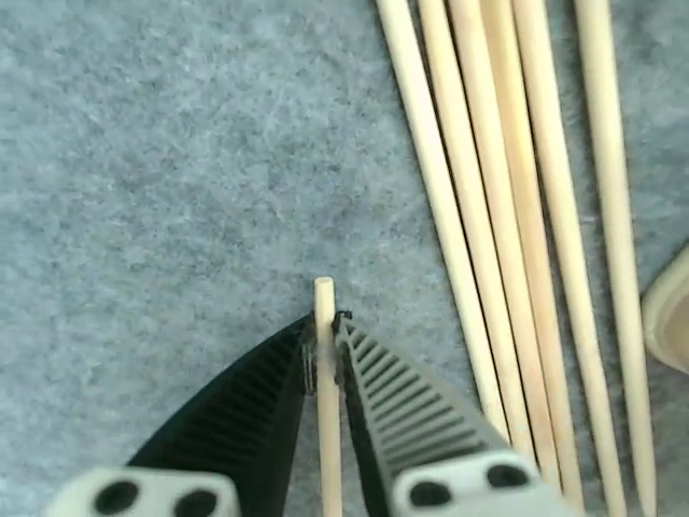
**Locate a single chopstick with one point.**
[324, 294]

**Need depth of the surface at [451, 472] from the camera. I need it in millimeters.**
It's about 77 mm away.

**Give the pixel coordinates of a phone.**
The camera can't see the phone from here.

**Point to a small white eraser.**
This photo doesn't show any small white eraser.

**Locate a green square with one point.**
I don't see a green square.

